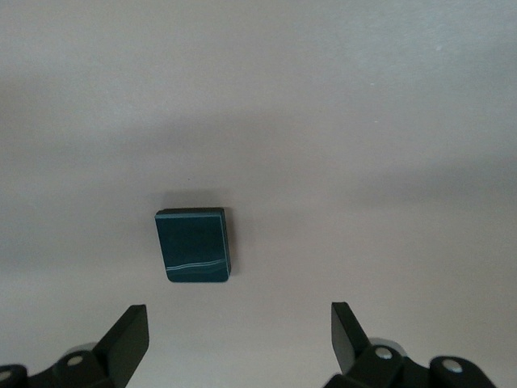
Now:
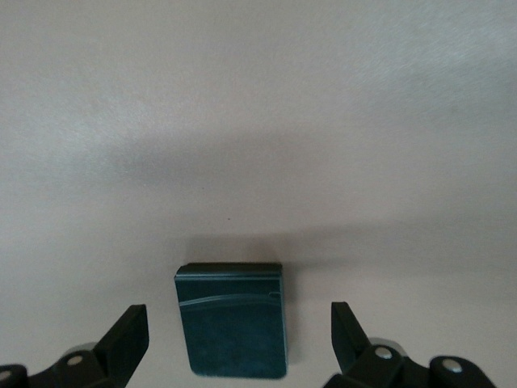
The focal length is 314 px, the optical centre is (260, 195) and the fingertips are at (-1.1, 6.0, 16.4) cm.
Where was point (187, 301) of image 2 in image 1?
[164, 232]
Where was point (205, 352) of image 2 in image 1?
[176, 266]
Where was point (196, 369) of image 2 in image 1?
[171, 277]
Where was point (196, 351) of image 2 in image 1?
[171, 264]
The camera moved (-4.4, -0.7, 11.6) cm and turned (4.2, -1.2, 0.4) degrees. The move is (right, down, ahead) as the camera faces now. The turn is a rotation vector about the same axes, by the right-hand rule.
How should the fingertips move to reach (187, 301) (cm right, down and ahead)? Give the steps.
In image 1: (164, 232)
Lens distortion: small
Without the rotation = (164, 232) rotated by (-4.2, 1.2, -0.4) degrees = (170, 256)
Shift in y = 256 - 301 = -45 px
Pixels from centre = 256 - 195 = 61 px
Depth = (focal length * move down - pixels from centre * move ahead) / shift = (314 * (-0.7) - 61 * 11.6) / (-45) = (-219.8 - 707.6) / (-45) = -927.4 / (-45) = 20.6 cm
Right of the camera = (x - centre x) * depth / focal length = (187 - 260) * 20.6 / 314 = -4.8 cm
Down from the camera = (y - centre y) * depth / focal length = (301 - 195) * 20.6 / 314 = 7.0 cm
Offset = (right, down, depth) - fingertips = (-4.8, 7.0, 20.6) - (-1.1, 6.0, 16.4) = (-3.7, 1.0, 4.2) cm
If I closed now, would that point be between the fingertips? no
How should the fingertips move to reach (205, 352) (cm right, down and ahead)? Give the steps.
In image 1: (176, 266)
Lens distortion: small
Without the rotation = (176, 266) rotated by (-4.2, 1.2, -0.4) degrees = (182, 291)
Shift in y = 291 - 352 = -61 px
Pixels from centre = 291 - 195 = 96 px
Depth = (focal length * move down - pixels from centre * move ahead) / shift = (314 * (-0.7) - 96 * 11.6) / (-61) = (-219.8 - 1113.6) / (-61) = -1333.4 / (-61) = 21.9 cm
Right of the camera = (x - centre x) * depth / focal length = (205 - 260) * 21.9 / 314 = -3.8 cm
Down from the camera = (y - centre y) * depth / focal length = (352 - 195) * 21.9 / 314 = 10.9 cm
Offset = (right, down, depth) - fingertips = (-3.8, 10.9, 21.9) - (-1.1, 6.0, 16.4) = (-2.7, 4.9, 5.5) cm
If I closed now, would that point be between the fingertips? no
